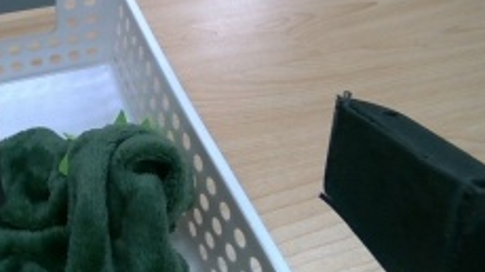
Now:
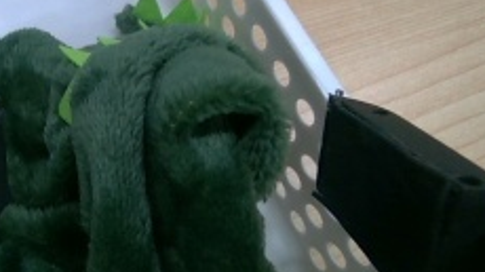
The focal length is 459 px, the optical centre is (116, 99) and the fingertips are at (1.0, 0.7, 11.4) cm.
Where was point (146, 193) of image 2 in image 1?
[106, 202]
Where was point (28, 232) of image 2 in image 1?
[30, 244]
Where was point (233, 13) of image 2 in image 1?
[172, 128]
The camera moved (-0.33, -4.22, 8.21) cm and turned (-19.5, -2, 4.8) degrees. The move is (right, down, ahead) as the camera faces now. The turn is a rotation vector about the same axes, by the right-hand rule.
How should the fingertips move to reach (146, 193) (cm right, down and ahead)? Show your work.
Match in image 1: (106, 202)
Lens distortion: small
Without the rotation = (106, 202) rotated by (19.5, 2, -4.8) degrees = (124, 44)
Disparity in y = 44 − 193 = -149 px
Pixels from centre = 44 − 99 = -55 px
Depth = (focal length × move down − pixels from centre × move ahead) ÷ disparity = (459 × (-4.22) − (-55) × 8.21) ÷ (-149) = (-1936.98 − (-451.55)) ÷ (-149) = -1485.43 ÷ (-149) = 10.0 cm
Right of the camera = (x − centre x) × depth ÷ focal length = (146 − 116) × 10.0 ÷ 459 = 0.7 cm
Down from the camera = (y − centre y) × depth ÷ focal length = (193 − 99) × 10.0 ÷ 459 = 2.0 cm
Offset = (right, down, depth) − fingertips = (0.7, 2.0, 10.0) − (1.0, 0.7, 11.4) = (-0.3, 1.3, -1.4) cm
Would closing now pinch that exact spot? yes
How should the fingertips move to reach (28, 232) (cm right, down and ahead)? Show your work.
Match in image 1: (30, 244)
Lens distortion: small
Without the rotation = (30, 244) rotated by (19.5, 2, -4.8) degrees = (56, 89)
Disparity in y = 89 − 232 = -143 px
Pixels from centre = 89 − 99 = -10 px
Depth = (focal length × move down − pixels from centre × move ahead) ÷ disparity = (459 × (-4.22) − (-10) × 8.21) ÷ (-143) = (-1936.98 − (-82.1)) ÷ (-143) = -1854.88 ÷ (-143) = 13.0 cm
Right of the camera = (x − centre x) × depth ÷ focal length = (28 − 116) × 13.0 ÷ 459 = -2.5 cm
Down from the camera = (y − centre y) × depth ÷ focal length = (232 − 99) × 13.0 ÷ 459 = 3.8 cm
Offset = (right, down, depth) − fingertips = (-2.5, 3.8, 13.0) − (1.0, 0.7, 11.4) = (-3.5, 3.1, 1.6) cm
Would closing now pinch that exact spot? no
